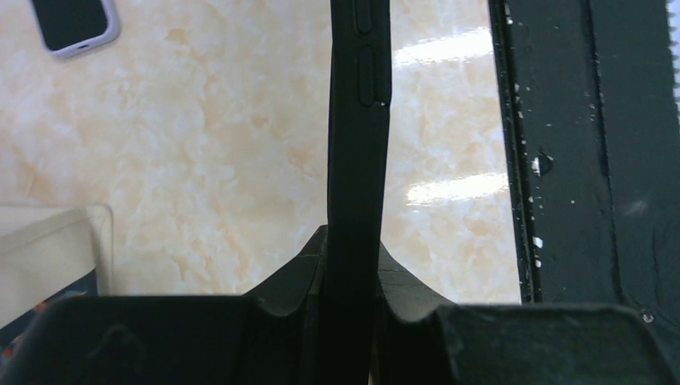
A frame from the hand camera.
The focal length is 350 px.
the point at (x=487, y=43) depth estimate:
29 centimetres
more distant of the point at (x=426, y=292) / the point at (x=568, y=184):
the point at (x=568, y=184)
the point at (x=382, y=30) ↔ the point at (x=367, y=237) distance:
5 centimetres
